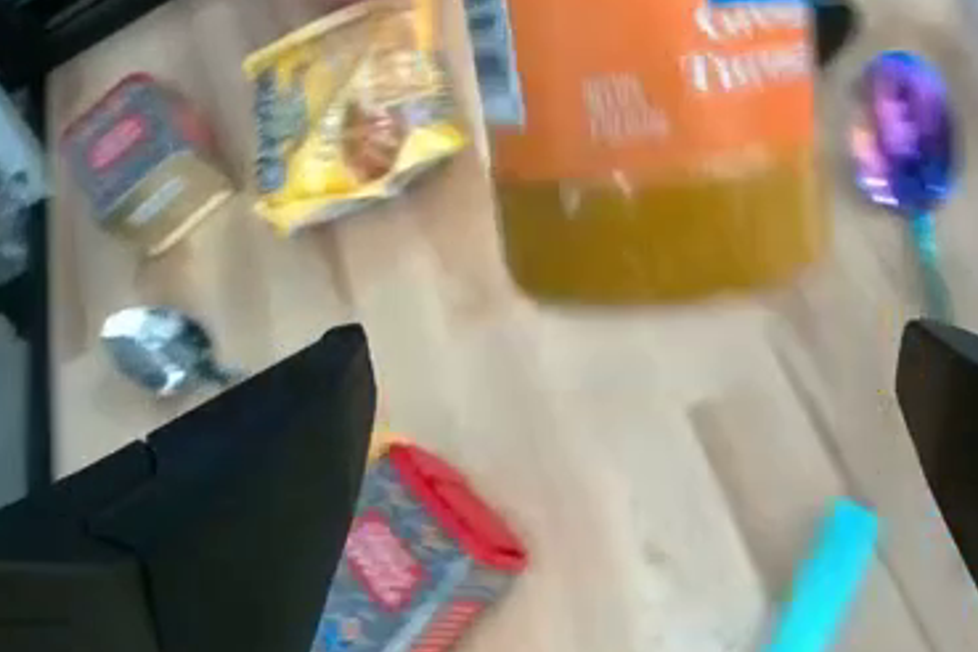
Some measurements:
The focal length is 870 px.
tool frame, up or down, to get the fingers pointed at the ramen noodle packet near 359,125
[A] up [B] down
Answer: B
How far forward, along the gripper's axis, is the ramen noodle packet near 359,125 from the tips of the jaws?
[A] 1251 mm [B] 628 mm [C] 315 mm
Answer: C
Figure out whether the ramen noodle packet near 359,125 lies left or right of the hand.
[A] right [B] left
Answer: B
